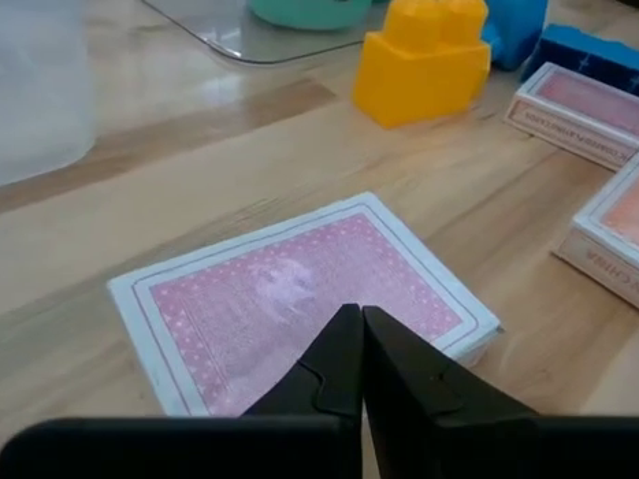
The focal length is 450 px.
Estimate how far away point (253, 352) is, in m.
0.111
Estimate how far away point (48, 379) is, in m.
0.120
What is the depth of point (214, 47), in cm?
27.2
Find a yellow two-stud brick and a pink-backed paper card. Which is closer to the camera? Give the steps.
Yellow two-stud brick: pixel (424, 62), depth: about 21.7 cm
Pink-backed paper card: pixel (227, 308), depth: about 11.8 cm
Compare the depths: 11.8 < 21.7
Answer: pink-backed paper card
